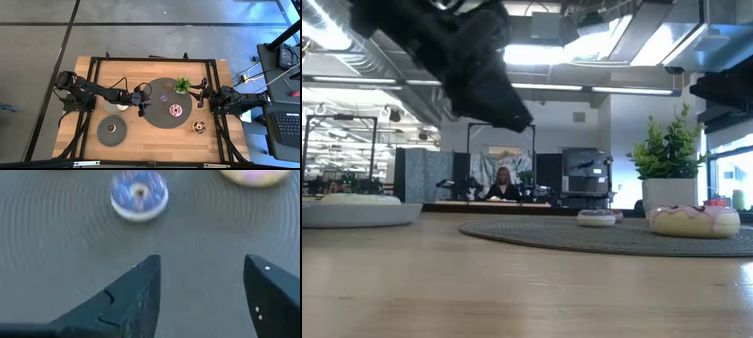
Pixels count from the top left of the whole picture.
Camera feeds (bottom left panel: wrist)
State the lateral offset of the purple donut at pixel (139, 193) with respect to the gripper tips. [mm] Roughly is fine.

45 mm left

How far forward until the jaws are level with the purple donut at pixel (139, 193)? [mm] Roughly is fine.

roughly 150 mm

